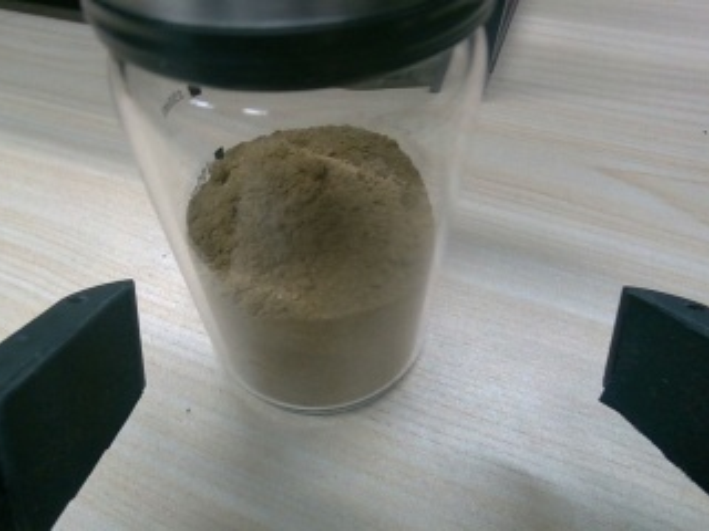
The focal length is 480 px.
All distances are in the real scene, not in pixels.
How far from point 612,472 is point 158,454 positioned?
0.132m

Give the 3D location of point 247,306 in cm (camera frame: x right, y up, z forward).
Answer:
(-2.5, -0.9, 11.0)

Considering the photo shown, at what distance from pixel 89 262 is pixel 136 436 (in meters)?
0.081

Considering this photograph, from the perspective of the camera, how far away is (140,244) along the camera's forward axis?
0.641 ft

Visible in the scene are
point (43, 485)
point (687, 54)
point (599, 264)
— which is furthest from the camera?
point (687, 54)

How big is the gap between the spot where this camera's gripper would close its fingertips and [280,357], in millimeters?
30

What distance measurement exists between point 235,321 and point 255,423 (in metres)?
0.046

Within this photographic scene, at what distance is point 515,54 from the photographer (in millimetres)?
296

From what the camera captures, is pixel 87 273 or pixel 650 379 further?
pixel 87 273

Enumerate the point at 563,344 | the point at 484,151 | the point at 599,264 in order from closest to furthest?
the point at 563,344 < the point at 599,264 < the point at 484,151

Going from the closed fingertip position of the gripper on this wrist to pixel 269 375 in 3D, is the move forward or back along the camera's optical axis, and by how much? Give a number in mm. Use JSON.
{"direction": "forward", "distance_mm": 22}

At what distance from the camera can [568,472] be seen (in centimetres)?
14.0

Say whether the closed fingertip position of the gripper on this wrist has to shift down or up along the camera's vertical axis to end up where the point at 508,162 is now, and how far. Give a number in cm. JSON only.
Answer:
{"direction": "up", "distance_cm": 5.5}

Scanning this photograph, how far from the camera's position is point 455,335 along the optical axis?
170 mm

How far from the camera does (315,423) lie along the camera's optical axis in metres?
0.148

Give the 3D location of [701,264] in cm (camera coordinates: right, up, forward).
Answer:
(13.2, 0.0, 19.1)

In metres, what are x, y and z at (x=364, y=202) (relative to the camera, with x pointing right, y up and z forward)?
(0.002, 0.012, 0.091)

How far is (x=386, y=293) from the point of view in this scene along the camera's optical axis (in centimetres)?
11.1

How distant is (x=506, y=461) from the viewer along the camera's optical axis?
0.466ft

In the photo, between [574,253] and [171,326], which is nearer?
[171,326]

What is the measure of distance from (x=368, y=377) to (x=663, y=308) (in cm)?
7.7

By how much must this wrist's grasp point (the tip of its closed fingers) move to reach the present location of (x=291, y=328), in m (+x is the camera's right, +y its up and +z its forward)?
(-0.017, -0.008, 0.000)

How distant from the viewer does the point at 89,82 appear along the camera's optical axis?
275 mm

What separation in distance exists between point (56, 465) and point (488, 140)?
22.6cm

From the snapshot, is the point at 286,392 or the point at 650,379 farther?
the point at 286,392

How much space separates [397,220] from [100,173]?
0.185m

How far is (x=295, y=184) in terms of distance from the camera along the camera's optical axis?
3.35 inches
